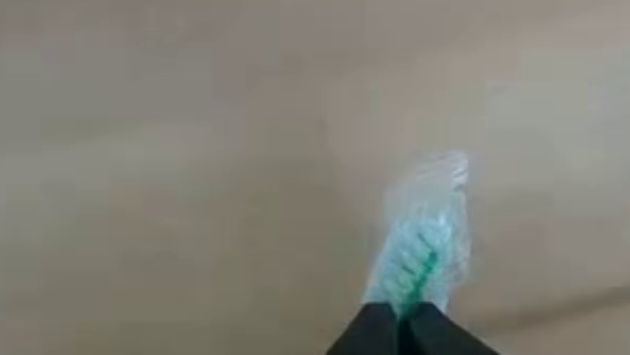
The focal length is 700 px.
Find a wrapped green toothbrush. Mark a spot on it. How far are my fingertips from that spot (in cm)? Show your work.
Where the fingertips would meet: pixel (411, 339), depth ≈ 10.9 cm
Wrapped green toothbrush: pixel (417, 238), depth ≈ 12.0 cm
Ahead = object depth − fingertip depth = 12.0 − 10.9 = 1.1 cm
Right of the fingertips ≈ 0.2 cm
Down from the fingertips ≈ -1.5 cm
Distance = √(ahead² + right² + down²) = √(1.1² + 0.2² + (-1.5)²) = 1.9 cm
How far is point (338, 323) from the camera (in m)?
0.12
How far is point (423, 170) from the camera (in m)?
0.12
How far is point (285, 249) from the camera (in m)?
0.12
